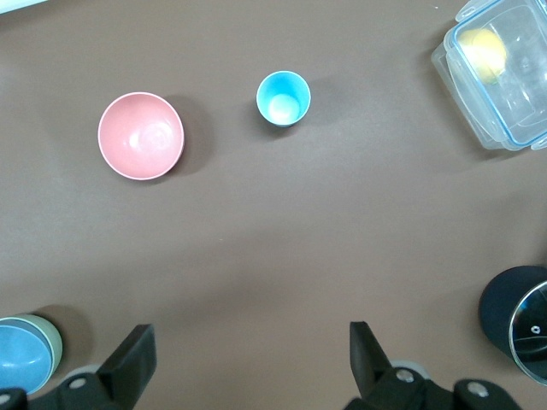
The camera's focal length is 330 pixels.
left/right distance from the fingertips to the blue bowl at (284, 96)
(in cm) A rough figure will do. The sideways correction needed to align the end effector with the blue bowl at (284, 96) is 3cm to the right.
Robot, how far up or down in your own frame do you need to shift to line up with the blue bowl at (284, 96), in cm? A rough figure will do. In the gripper frame, the vertical correction needed to align with the blue bowl at (284, 96) is 19cm up.
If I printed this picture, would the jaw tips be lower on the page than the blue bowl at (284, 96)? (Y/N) Y.
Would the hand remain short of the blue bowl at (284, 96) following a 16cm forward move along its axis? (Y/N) Y
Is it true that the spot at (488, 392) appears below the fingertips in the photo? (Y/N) Y.
